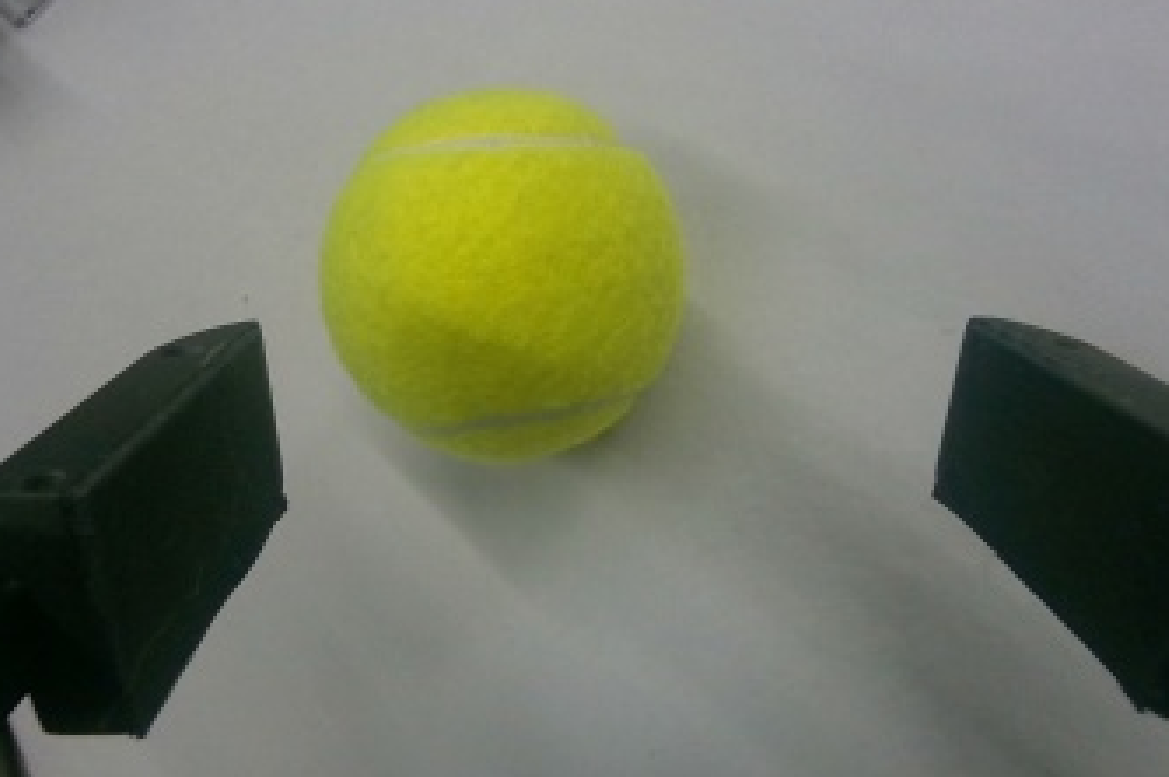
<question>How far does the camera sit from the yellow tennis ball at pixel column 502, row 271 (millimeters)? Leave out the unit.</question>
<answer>109</answer>
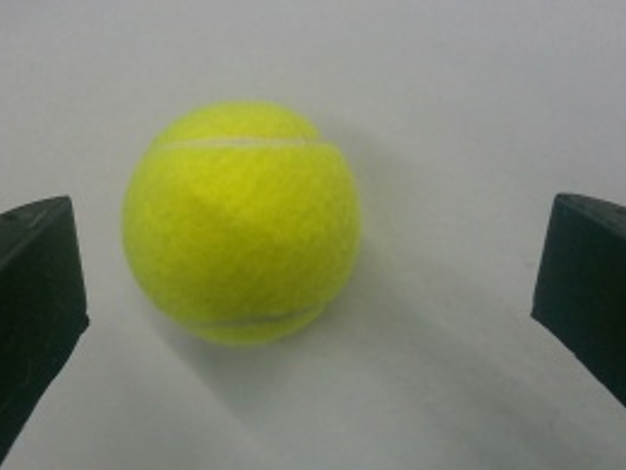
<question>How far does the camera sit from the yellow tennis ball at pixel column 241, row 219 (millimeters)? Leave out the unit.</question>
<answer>115</answer>
